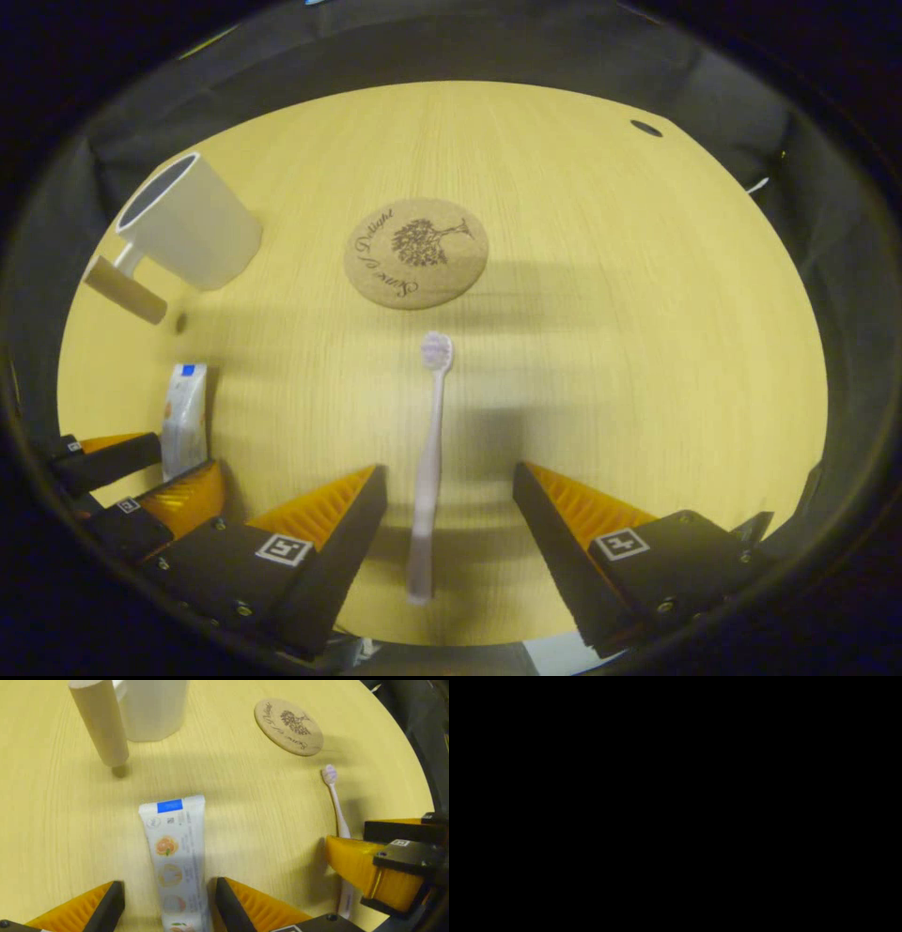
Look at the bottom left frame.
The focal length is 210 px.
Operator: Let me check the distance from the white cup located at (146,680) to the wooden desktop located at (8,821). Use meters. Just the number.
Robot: 0.201
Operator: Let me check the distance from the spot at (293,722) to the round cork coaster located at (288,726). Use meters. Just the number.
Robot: 0.015
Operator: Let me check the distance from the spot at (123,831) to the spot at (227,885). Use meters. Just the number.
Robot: 0.097
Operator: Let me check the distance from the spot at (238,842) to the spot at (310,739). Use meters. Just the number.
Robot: 0.176
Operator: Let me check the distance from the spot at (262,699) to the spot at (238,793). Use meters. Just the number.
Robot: 0.161
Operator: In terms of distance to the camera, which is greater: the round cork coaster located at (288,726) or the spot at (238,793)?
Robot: round cork coaster located at (288,726)
